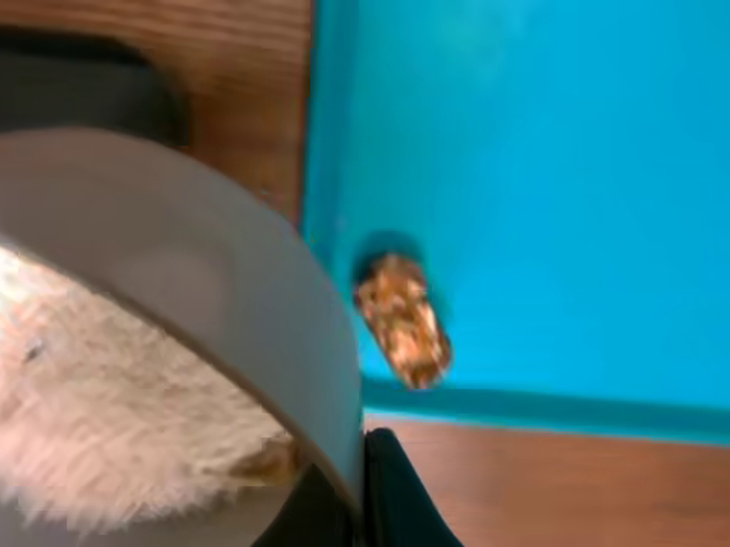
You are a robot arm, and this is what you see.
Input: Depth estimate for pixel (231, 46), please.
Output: ~20.9 cm
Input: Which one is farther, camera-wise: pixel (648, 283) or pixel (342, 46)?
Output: pixel (648, 283)
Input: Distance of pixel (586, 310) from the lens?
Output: ~26.0 cm
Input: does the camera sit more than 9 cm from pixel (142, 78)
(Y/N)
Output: Y
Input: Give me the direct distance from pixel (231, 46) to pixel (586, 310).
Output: ~21.5 cm
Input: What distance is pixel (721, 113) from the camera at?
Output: ~22.3 cm
